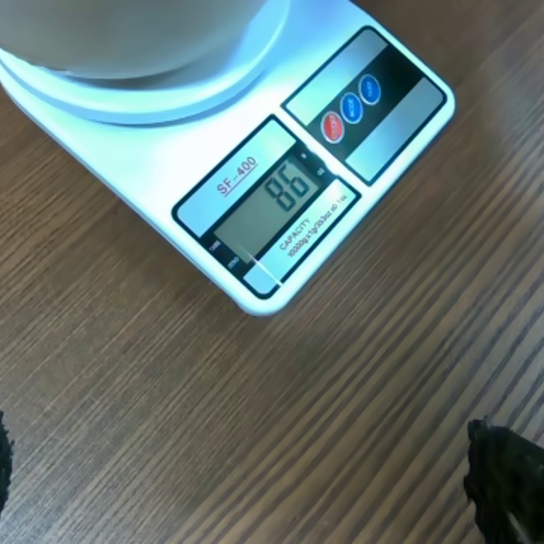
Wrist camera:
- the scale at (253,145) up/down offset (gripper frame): up: 3 cm
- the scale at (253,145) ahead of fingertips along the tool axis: 15 cm
